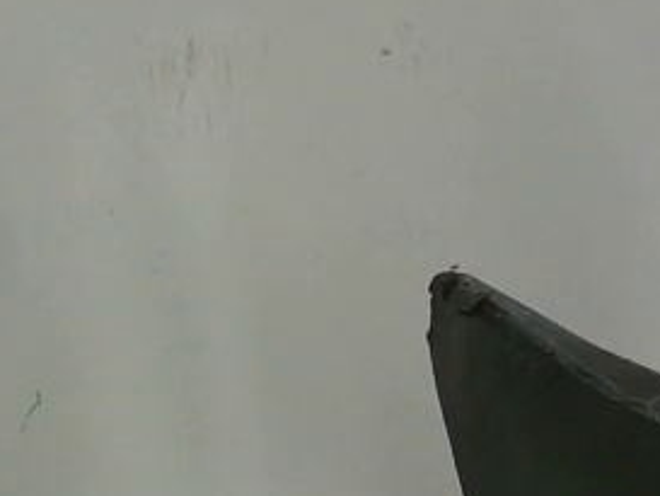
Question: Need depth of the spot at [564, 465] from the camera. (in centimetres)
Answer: The camera sees the spot at [564, 465] at a depth of 10.7 centimetres.

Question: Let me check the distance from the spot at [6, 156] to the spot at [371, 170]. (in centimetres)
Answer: Straight-line distance, the spot at [6, 156] to the spot at [371, 170]: 16.5 centimetres.

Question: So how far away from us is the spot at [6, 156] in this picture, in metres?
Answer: The spot at [6, 156] sits 0.407 metres from the camera.

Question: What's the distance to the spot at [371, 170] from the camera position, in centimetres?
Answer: In this image, the depth of the spot at [371, 170] is roughly 43.4 centimetres.

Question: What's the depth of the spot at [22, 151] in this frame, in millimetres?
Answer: The spot at [22, 151] is at a depth of 409 millimetres.

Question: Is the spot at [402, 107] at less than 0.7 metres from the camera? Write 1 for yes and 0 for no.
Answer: 1

